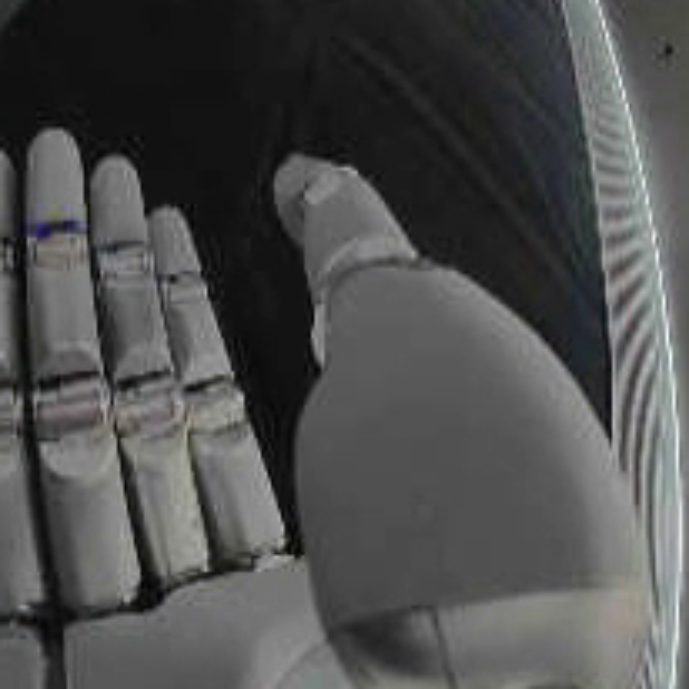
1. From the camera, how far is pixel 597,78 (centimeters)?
213.1 centimeters.
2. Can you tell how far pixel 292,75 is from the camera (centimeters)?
87.7 centimeters.
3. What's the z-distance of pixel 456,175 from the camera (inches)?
46.9 inches.
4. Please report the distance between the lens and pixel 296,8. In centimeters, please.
91.8 centimeters.
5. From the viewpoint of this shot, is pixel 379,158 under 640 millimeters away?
No.
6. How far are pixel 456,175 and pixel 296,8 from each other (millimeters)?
559 millimeters.
